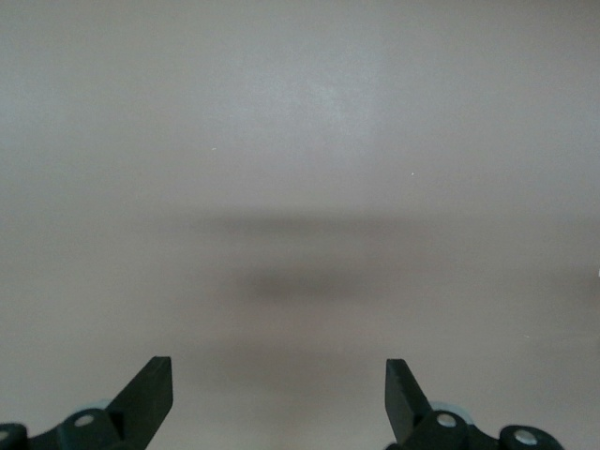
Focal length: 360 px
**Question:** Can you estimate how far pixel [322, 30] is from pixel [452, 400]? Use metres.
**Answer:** About 0.582 metres

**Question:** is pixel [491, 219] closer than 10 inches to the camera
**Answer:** No

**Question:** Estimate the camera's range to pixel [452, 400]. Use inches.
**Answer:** About 22.6 inches

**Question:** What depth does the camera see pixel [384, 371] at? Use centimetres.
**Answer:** About 56.6 centimetres

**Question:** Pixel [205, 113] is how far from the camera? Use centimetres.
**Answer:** About 49.3 centimetres

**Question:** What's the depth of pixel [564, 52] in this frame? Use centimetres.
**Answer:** About 46.7 centimetres

